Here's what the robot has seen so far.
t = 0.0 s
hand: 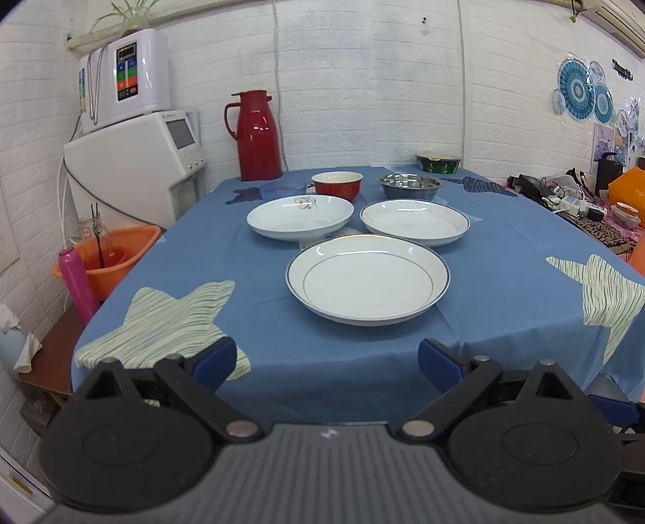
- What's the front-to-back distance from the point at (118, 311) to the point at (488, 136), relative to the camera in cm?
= 68.9
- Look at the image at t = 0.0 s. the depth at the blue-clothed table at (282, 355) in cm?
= 25.9
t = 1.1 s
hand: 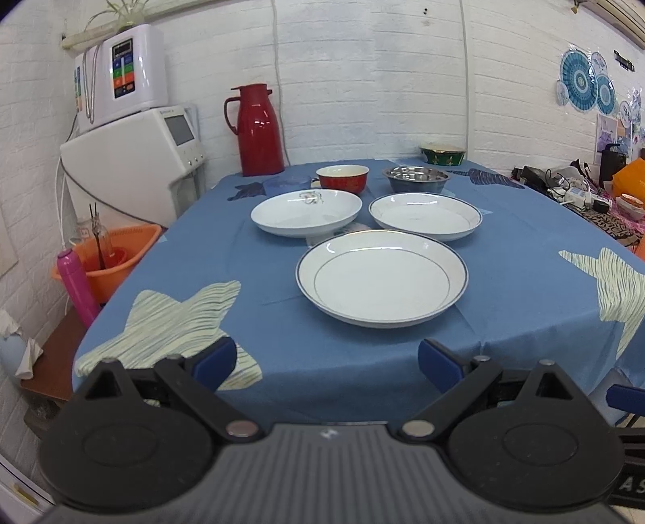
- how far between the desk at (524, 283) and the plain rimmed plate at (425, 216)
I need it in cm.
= 20.9
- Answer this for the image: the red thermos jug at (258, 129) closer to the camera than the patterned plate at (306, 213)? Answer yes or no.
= No.
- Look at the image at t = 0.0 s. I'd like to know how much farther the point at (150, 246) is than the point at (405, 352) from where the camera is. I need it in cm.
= 43.1
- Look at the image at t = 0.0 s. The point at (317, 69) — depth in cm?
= 86.1
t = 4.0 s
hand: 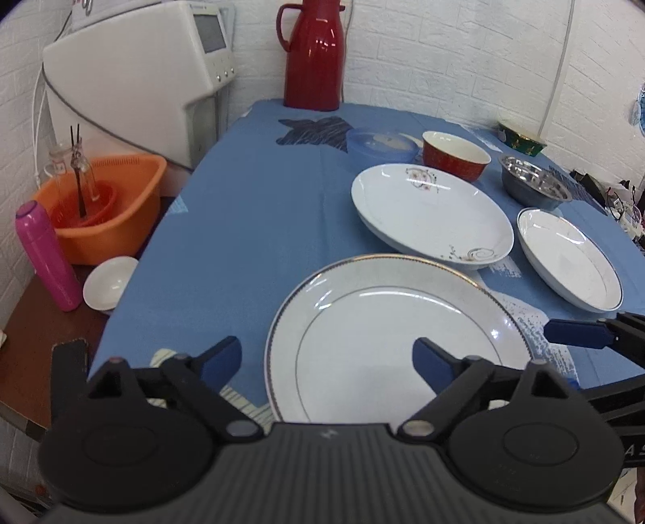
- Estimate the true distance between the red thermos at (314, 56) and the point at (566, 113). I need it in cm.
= 87.0
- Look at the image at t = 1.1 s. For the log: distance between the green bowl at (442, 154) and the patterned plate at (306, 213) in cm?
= 58.2
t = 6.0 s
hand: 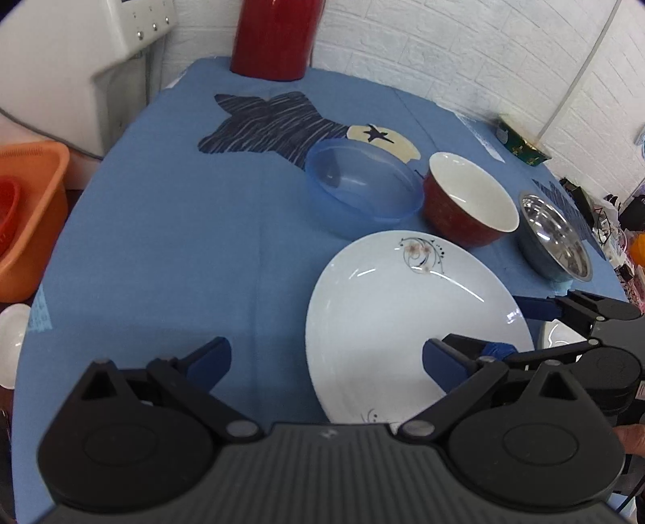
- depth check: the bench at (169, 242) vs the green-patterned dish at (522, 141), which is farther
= green-patterned dish
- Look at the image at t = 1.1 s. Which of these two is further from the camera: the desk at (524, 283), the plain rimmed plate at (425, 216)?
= plain rimmed plate
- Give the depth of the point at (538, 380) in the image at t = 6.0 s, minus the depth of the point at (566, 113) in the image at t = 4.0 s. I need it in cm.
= -63.2
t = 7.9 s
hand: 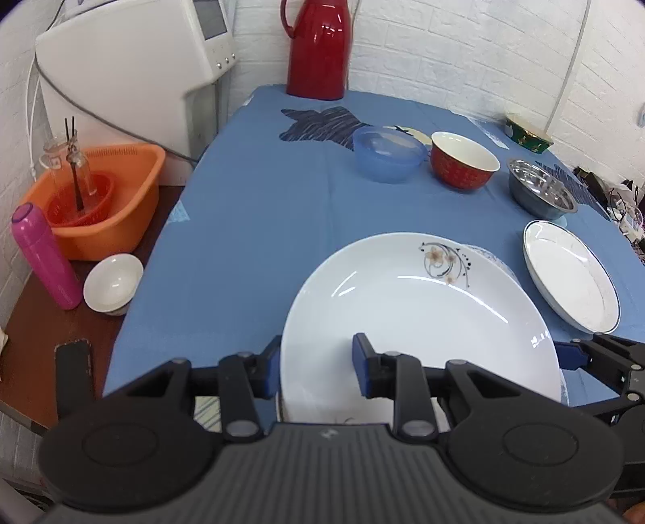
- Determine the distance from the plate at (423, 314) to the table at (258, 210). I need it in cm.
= 20.6
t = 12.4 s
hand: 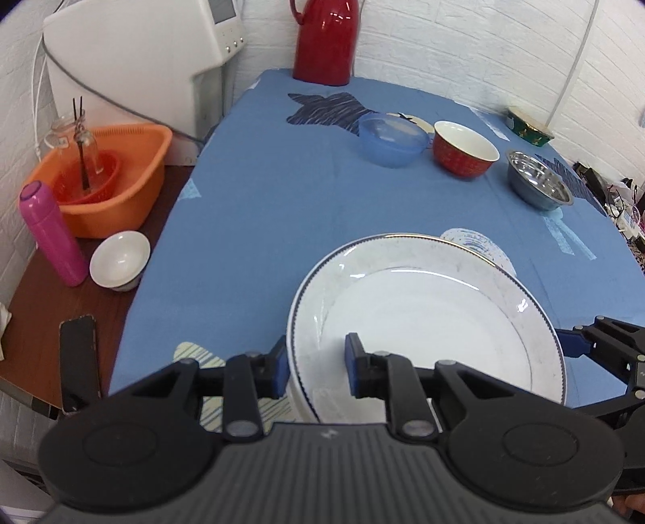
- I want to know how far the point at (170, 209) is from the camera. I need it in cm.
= 52.7
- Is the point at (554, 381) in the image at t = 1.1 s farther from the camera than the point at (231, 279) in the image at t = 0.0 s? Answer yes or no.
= No.
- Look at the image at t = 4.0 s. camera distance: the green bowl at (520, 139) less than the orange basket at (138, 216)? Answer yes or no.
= No.
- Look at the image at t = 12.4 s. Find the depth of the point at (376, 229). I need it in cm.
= 30.8
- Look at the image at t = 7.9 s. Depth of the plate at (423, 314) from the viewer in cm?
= 18.8
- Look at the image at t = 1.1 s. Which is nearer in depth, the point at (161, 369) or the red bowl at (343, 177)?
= point at (161, 369)
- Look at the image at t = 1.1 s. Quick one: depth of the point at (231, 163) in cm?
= 96.9
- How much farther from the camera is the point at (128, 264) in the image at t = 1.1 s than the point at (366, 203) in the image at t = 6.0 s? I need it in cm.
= 31.1
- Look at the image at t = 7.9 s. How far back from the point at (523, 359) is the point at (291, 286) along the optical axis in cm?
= 8.4
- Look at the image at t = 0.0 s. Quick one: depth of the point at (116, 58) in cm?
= 55.9
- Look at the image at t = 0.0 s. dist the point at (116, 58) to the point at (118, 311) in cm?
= 82.5
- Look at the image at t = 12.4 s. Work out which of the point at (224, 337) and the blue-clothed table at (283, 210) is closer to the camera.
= point at (224, 337)
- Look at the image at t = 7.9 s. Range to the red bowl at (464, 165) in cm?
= 34.9
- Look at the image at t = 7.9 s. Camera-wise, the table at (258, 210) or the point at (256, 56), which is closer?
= table at (258, 210)
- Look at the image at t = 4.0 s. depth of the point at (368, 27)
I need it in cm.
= 58.1
